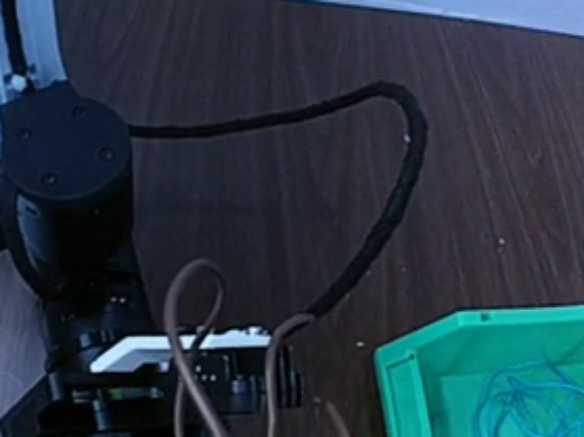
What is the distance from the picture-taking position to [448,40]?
68.3 cm

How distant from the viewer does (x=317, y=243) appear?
52.4 centimetres

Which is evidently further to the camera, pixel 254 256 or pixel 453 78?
pixel 453 78

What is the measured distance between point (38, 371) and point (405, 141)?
0.347 metres

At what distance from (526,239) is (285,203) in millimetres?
197

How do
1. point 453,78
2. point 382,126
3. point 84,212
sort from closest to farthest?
point 84,212
point 382,126
point 453,78

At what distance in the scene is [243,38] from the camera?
2.099 feet

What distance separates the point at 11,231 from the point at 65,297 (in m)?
0.041

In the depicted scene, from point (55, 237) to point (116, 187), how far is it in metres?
0.035

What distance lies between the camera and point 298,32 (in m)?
0.656

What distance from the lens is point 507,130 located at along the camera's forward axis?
622 mm

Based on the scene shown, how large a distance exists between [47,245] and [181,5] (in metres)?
0.421

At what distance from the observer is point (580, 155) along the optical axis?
61.9 centimetres

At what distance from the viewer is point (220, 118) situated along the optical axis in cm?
57.9

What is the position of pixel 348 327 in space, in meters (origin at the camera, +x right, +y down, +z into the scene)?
(0.039, 0.075, 0.488)

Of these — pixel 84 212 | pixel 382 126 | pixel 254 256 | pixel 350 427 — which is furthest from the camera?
pixel 382 126

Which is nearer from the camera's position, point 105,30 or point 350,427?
point 350,427

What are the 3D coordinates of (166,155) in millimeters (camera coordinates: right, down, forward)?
(-98, -49, 549)

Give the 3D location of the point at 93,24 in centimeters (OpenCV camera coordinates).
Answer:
(-18.3, -17.9, 62.1)

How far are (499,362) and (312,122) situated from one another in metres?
0.253

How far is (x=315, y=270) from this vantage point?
1.675 ft

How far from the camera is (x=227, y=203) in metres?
0.532

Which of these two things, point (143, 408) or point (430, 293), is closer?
point (143, 408)
